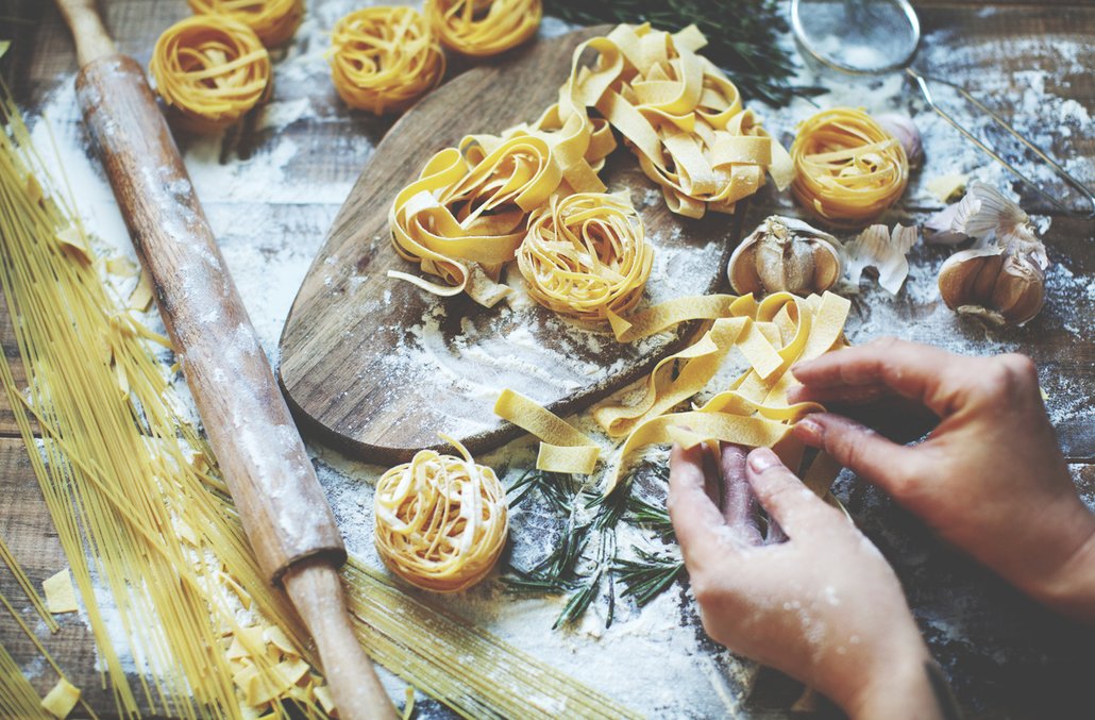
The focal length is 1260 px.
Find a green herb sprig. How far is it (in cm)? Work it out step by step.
Position in the image: (647, 574)
Edge pixels: (620, 581), (684, 564)
Size in the image = √((684 − 620)² + (581 − 564)²) = 66 px
Physical size ≈ 3.0 cm
Distance from the camera = focal length × physical size ÷ size in the image = 1260 × 3.0 ÷ 66 = 57.3 cm
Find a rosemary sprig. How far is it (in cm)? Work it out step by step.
Position in the image: (592, 585)
Edge pixels: (554, 629), (615, 531)
Size in the image = √((615 − 554)² + (629 − 531)²) = 115 px
Physical size ≈ 5.3 cm
Distance from the camera = focal length × physical size ÷ size in the image = 1260 × 5.3 ÷ 115 = 58.1 cm
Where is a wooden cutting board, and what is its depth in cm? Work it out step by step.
Position in the image: (454, 344)
Edge pixels: (300, 422), (635, 163)
Size in the image = √((635 − 300)² + (422 − 163)²) = 423 px
Physical size ≈ 20.7 cm
Distance from the camera = focal length × physical size ÷ size in the image = 1260 × 20.7 ÷ 423 = 61.7 cm
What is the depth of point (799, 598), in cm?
52.0
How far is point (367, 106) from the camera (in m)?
0.692
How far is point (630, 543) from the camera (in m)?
0.586
